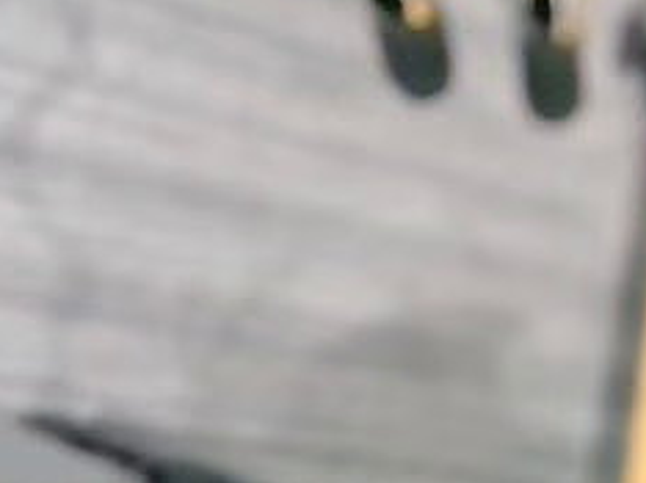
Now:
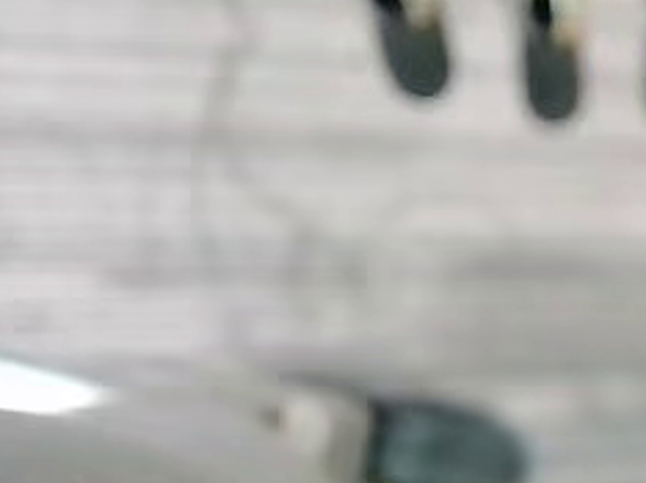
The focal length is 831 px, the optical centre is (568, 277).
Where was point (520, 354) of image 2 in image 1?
[323, 443]
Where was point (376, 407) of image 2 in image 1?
[155, 476]
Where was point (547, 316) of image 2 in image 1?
[361, 407]
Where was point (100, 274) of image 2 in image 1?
out of view
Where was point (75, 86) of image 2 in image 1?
out of view
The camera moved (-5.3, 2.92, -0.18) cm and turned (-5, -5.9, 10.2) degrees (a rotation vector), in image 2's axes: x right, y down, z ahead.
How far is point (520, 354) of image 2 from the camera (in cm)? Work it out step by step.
Same point in image 1: (323, 443)
Lens distortion: small
Without the rotation = (323, 443) rotated by (5, 5.9, -10.2) degrees = (442, 398)
Shift in x = 442 - 520 = -78 px
Pixels from centre = 442 - 568 = -126 px
Depth = (focal length * move right - pixels from centre * move ahead) / shift = (831 * (-5.3) - (-126) * (-0.18)) / (-78) = (-4404.3 - 22.68) / (-78) = -4426.98 / (-78) = 56.8 cm
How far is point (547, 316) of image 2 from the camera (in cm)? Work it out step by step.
Same point in image 1: (361, 407)
Lens distortion: small
Without the rotation = (361, 407) rotated by (5, 5.9, -10.2) degrees = (470, 358)
Shift in x = 470 - 547 = -77 px
Pixels from centre = 470 - 568 = -98 px
Depth = (focal length * move right - pixels from centre * move ahead) / shift = (831 * (-5.3) - (-98) * (-0.18)) / (-77) = (-4404.3 - 17.64) / (-77) = -4421.94 / (-77) = 57.4 cm
